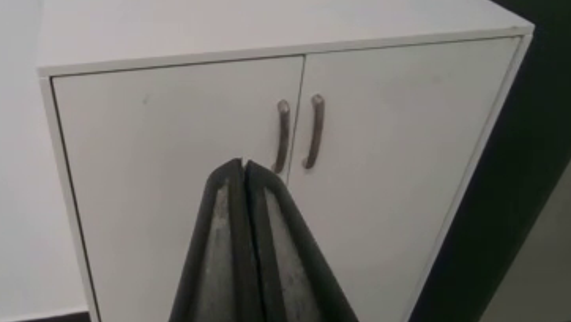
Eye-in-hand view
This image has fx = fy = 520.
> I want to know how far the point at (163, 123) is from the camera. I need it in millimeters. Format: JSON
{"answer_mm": 482}
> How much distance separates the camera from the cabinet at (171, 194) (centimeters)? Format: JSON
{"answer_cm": 53.6}
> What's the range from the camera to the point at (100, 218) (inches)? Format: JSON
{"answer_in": 20.3}
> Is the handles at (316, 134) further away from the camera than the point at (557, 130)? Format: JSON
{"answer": false}
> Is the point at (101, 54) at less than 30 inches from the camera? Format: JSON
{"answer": true}
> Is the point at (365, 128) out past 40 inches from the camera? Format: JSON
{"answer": false}
